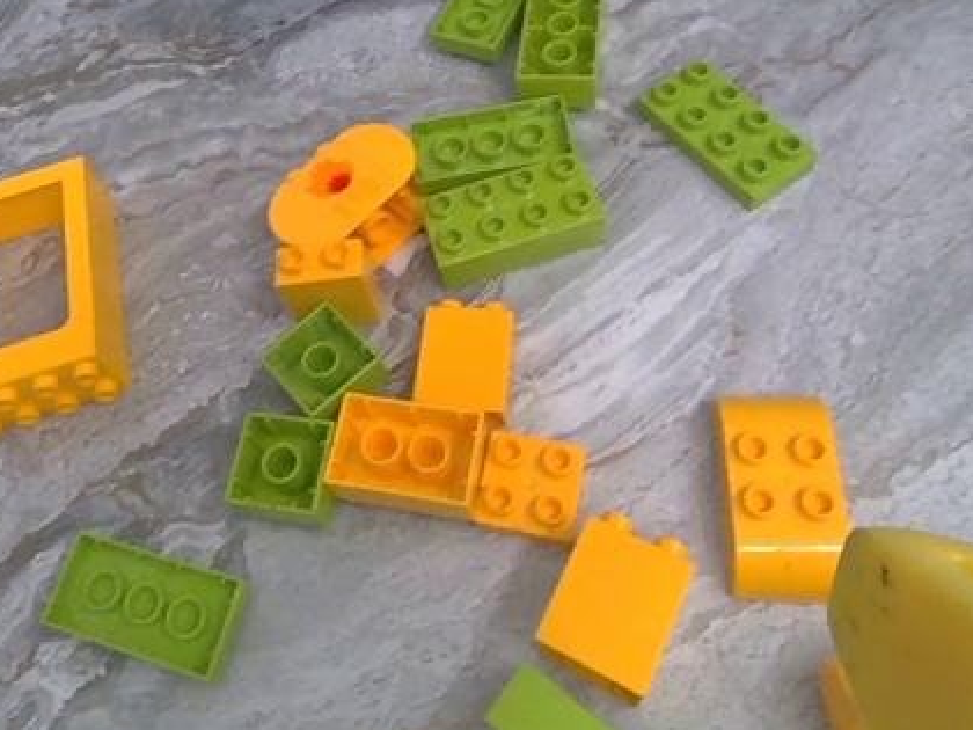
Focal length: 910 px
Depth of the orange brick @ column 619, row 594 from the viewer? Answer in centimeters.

25.1 cm

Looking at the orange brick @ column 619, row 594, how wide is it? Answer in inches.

1.2 in

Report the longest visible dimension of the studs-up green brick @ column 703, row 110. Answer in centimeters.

6.3 cm

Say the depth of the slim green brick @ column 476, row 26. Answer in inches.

16.0 in

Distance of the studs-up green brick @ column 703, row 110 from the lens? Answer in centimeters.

35.1 cm

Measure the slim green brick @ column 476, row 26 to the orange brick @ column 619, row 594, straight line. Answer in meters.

0.249 m

